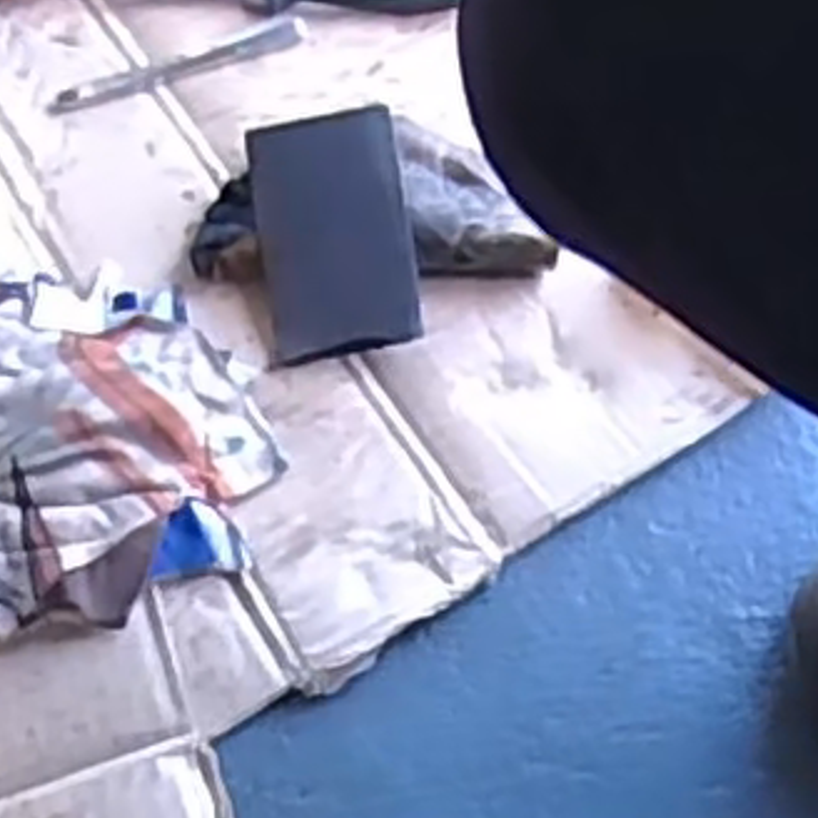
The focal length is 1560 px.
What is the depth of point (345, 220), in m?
0.72
